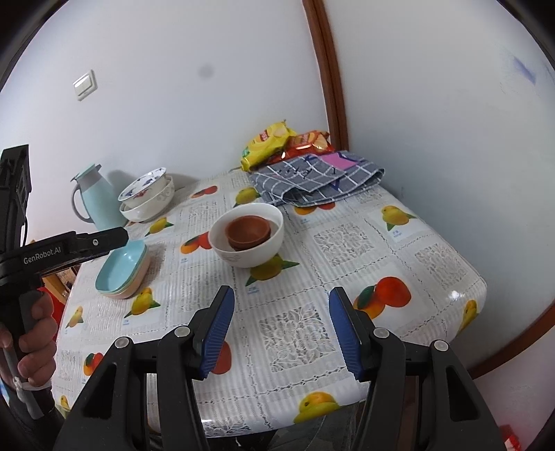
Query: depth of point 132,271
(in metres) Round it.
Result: Approx. 0.32 m
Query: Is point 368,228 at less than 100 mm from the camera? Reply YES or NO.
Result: NO
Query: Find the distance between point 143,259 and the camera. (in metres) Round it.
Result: Approx. 0.36 m
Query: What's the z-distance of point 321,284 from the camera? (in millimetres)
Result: Approx. 292 mm
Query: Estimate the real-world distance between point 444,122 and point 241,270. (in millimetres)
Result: Approx. 485 mm
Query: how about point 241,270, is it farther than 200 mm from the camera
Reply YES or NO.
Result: YES
